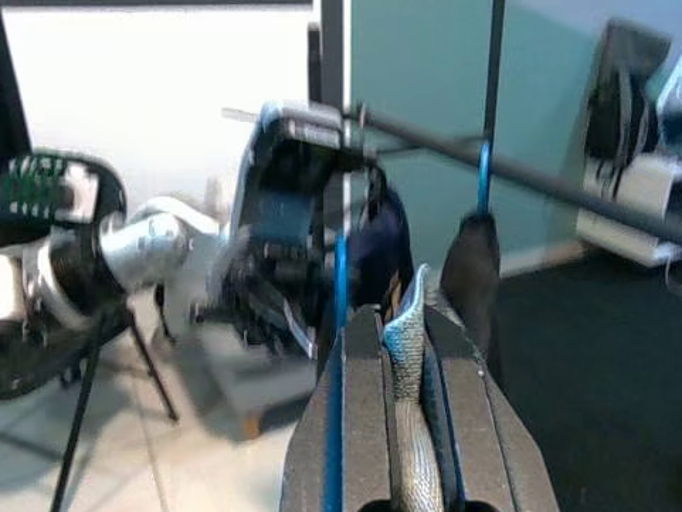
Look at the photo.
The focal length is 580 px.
I need the actual distance from the surface at (63,156) to the surface at (64,499), not the on-screen one. [centimetres]
69.8
Camera distance of the surface at (392,336) in centimetres?
9.0
How much farther than the surface at (457,373) is the surface at (64,499) from the camera in centimetres?
107.8
is the surface at (34,265) behind the surface at (63,156) depth-wise
no
I'd like to know the distance between the surface at (392,336) and the surface at (63,507). [centimetres]
128.8
the camera and the surface at (141,485) more than 56 centimeters apart?
yes
What's the distance to the surface at (63,507) from the camera position in centimetres?
114.1
